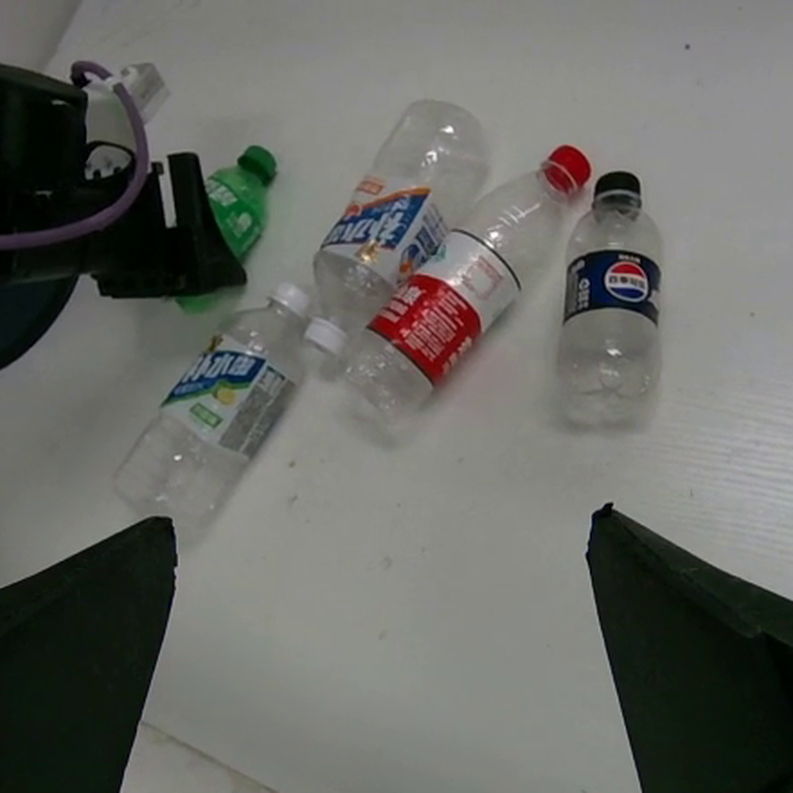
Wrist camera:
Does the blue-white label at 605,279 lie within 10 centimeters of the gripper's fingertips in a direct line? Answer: nope
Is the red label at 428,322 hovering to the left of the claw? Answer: nope
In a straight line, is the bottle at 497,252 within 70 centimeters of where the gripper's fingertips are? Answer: yep
